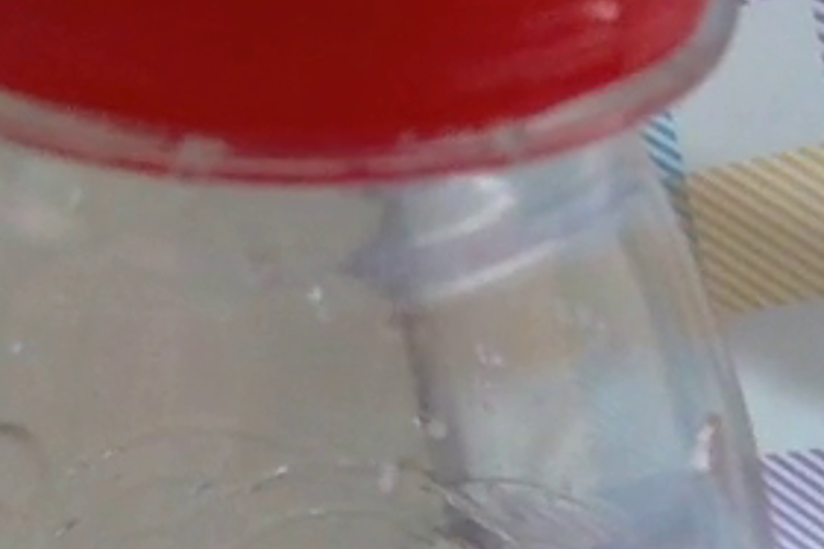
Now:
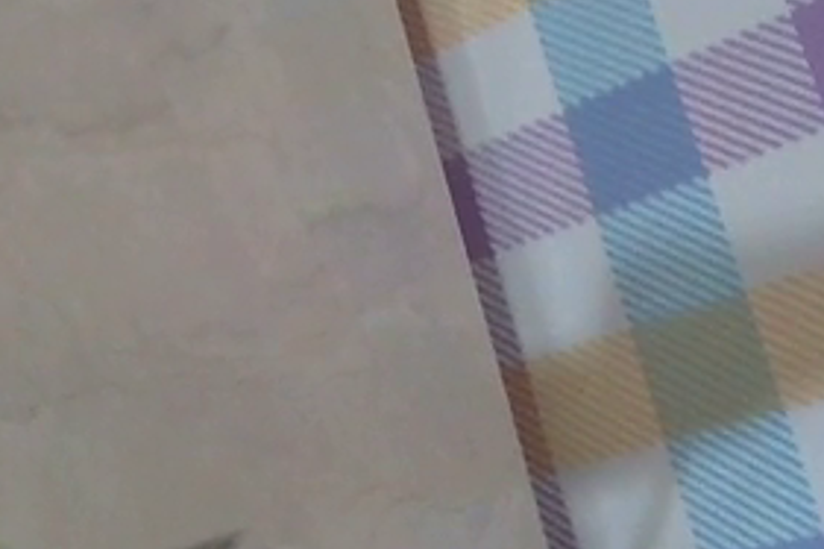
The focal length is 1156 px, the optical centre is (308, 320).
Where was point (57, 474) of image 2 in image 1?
out of view
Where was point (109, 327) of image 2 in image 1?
out of view
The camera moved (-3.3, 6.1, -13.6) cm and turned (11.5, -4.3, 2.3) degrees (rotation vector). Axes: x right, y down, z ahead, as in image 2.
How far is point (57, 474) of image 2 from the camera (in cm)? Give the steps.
Same point in image 1: out of view, so can't triangulate
Depth ≈ 45.7 cm
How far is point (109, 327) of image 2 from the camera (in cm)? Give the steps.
Same point in image 1: out of view, so can't triangulate
Depth ≈ 50.9 cm
